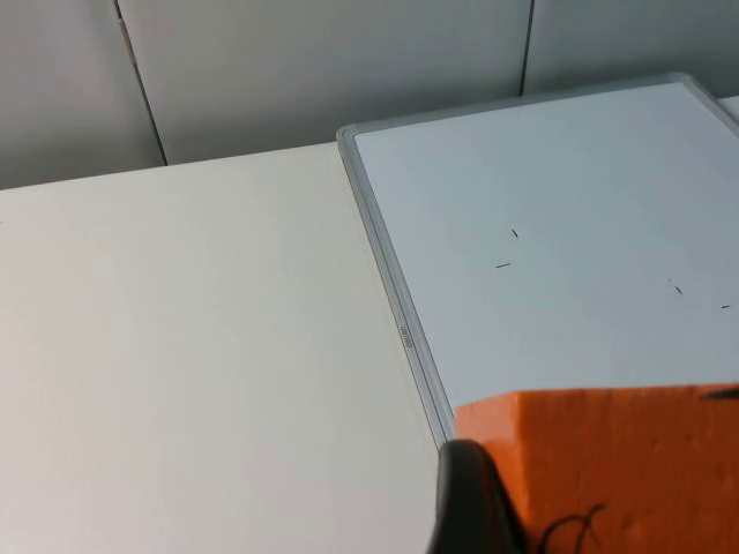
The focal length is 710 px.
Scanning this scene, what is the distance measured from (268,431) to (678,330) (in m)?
0.313

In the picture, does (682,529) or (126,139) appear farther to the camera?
(126,139)

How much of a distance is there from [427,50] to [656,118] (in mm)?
244

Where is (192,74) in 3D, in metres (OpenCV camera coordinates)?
(-0.180, -0.214, 0.708)

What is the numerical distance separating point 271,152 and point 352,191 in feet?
0.354

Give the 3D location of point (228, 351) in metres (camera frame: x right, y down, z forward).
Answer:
(-0.112, 0.048, 0.547)

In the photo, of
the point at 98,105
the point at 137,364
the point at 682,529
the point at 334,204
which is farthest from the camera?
the point at 98,105

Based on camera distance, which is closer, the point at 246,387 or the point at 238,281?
the point at 246,387

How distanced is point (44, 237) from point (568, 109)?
1.746ft

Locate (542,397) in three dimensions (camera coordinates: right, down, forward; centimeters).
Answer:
(2.6, 1.6, 10.8)

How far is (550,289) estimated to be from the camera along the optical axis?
57.1cm

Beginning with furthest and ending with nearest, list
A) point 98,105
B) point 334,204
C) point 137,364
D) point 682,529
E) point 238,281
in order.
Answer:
1. point 98,105
2. point 334,204
3. point 238,281
4. point 137,364
5. point 682,529

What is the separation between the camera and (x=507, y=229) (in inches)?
24.50

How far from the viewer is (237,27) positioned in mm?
683

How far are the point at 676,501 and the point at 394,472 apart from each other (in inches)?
14.92

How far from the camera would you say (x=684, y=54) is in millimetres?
792

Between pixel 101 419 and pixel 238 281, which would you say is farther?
pixel 238 281

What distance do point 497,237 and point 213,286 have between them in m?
0.247

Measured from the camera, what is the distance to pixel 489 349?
532 millimetres

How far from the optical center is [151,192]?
68.6 cm

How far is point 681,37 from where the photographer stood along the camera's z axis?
2.545 ft

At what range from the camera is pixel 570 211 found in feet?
2.082

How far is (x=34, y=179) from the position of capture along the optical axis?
0.757 meters
